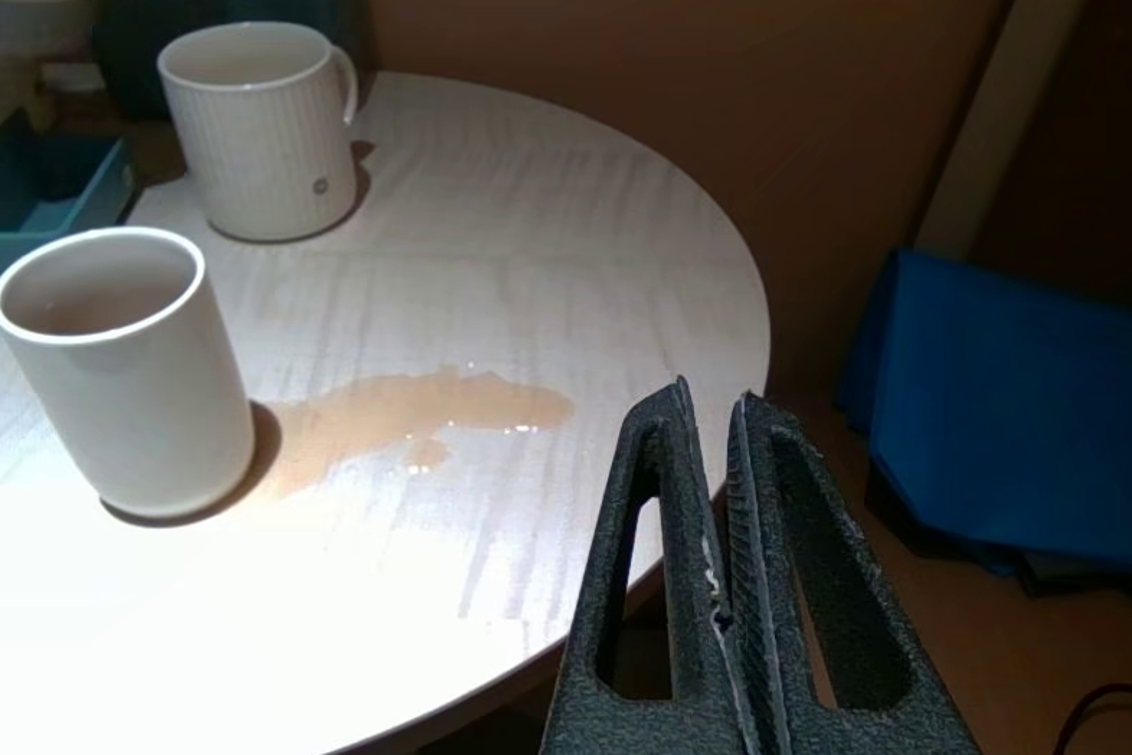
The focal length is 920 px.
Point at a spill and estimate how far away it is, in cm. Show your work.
Position in the image: (386, 412)
Endpoints: (282, 442), (569, 399)
Apparent size = sqrt((569 - 282)^2 + (442 - 399)^2) = 290 px
Actual size: about 13.4 cm
Distance = focal length * actual size / apparent size = 920 * 13.4 / 290 = 42.5 cm
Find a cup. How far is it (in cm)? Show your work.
Position in the image: (104, 301)
Endpoints: (82, 234), (169, 516)
Apparent size = sqrt((169 - 82)^2 + (516 - 234)^2) = 295 px
Actual size: about 11.6 cm
Distance = focal length * actual size / apparent size = 920 * 11.6 / 295 = 36.2 cm
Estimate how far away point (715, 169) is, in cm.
81.6
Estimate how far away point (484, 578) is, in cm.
36.8
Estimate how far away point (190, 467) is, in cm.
37.1
